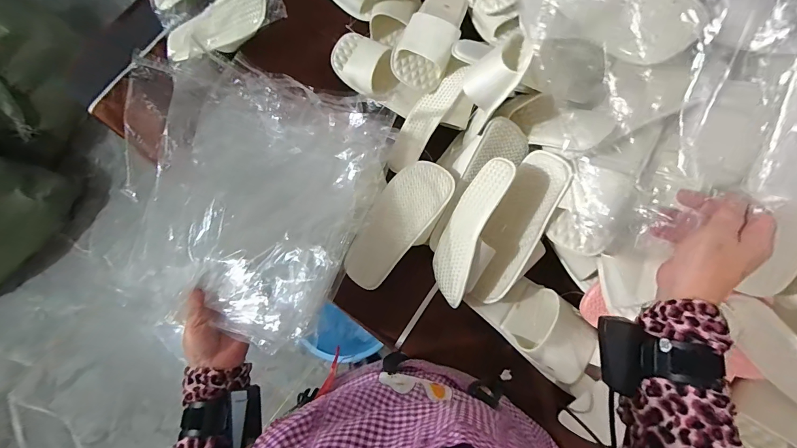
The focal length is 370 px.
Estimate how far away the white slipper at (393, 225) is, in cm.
57.9
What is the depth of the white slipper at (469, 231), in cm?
54.6
